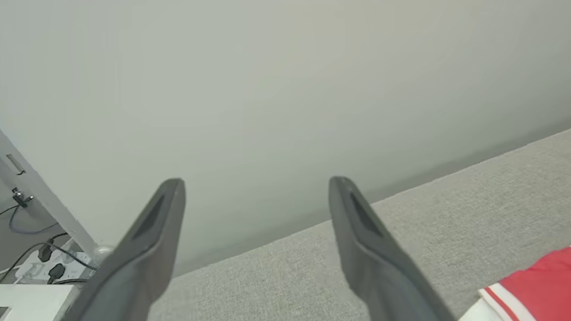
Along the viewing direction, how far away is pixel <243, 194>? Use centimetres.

53.2 cm.

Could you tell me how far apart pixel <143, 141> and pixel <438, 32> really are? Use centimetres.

38.9 cm.

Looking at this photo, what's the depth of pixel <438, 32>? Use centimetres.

46.0 cm.

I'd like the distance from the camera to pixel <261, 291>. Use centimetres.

29.3 cm.

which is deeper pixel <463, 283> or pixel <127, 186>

Pixel <127, 186>.

